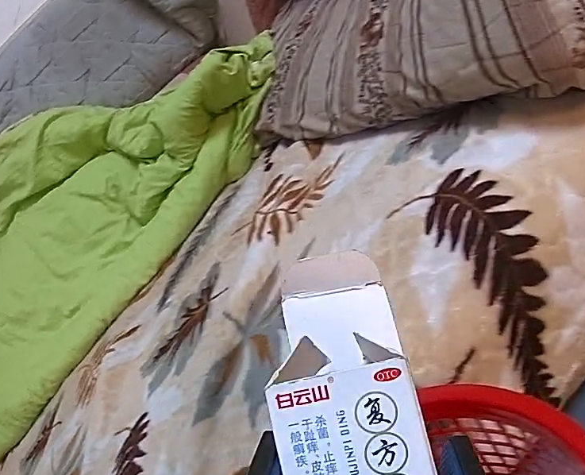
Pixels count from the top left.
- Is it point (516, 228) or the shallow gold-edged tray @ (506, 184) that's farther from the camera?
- no shallow gold-edged tray visible
